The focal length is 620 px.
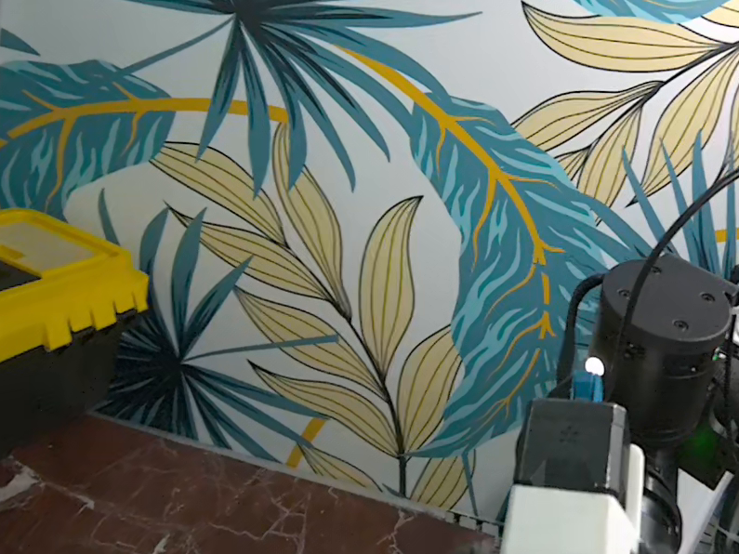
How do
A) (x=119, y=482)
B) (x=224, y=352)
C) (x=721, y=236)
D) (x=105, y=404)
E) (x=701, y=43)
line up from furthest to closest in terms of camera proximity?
(x=105, y=404), (x=224, y=352), (x=119, y=482), (x=721, y=236), (x=701, y=43)

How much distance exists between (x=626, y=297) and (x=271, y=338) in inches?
25.07

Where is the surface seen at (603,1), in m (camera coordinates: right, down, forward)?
(0.254, -0.285, 0.630)

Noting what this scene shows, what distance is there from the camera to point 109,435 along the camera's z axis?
827 millimetres

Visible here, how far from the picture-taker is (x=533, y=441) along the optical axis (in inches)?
7.16

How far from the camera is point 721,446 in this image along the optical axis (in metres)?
0.29

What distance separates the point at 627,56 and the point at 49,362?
0.66 m

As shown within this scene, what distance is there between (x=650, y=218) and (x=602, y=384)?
510mm

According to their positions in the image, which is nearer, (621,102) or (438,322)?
(621,102)

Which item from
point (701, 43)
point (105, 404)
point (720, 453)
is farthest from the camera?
point (105, 404)

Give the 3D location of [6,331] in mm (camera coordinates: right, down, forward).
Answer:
(-295, 39, 665)

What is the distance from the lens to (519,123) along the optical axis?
2.277 feet

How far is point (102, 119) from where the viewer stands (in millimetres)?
809

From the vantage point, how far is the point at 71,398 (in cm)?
80.5

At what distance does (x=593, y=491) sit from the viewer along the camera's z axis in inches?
6.61

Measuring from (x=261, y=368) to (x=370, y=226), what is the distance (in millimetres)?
225

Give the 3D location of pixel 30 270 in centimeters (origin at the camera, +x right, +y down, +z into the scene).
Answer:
(-30.7, -1.1, 72.7)

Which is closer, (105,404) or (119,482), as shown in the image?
(119,482)

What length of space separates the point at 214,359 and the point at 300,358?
0.345ft

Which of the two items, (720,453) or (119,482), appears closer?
(720,453)

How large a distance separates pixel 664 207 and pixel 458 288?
0.27 meters

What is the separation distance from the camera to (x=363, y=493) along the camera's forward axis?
812 mm

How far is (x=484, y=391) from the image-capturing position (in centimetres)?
81.6
